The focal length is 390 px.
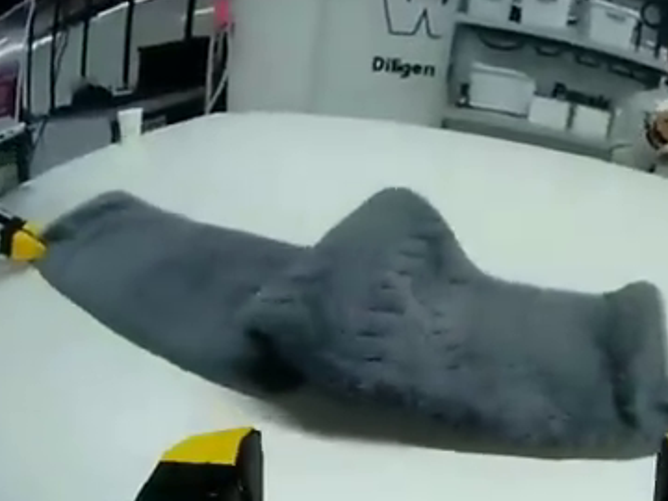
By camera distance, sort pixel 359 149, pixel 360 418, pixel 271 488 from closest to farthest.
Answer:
pixel 271 488 < pixel 360 418 < pixel 359 149

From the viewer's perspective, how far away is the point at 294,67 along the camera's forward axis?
2.66 metres

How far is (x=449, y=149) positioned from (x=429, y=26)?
202.0 centimetres

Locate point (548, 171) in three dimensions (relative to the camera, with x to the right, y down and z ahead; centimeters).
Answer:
(45.6, -17.8, 74.8)

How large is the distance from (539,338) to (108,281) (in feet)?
1.19

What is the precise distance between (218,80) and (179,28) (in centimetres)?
134.5

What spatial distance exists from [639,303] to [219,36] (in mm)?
2994

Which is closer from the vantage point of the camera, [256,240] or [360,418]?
[360,418]

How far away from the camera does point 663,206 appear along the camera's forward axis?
60.0 cm

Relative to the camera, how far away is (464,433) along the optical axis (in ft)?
0.64

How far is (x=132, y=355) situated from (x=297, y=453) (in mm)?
145

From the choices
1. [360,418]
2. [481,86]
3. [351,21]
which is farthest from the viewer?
[351,21]

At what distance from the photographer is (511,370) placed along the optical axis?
0.22m

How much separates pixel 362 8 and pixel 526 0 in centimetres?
121.6

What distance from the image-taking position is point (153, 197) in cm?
53.8

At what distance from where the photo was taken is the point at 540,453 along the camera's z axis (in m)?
0.17

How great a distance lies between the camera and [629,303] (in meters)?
0.24

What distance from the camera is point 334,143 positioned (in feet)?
2.77

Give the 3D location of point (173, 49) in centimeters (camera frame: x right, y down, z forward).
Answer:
(-158.9, -177.4, 305.2)

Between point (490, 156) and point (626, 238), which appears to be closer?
point (626, 238)

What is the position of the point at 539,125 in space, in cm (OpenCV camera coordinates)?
(114.2, -74.5, 195.5)

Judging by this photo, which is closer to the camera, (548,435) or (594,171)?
(548,435)

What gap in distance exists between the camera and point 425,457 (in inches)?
7.18
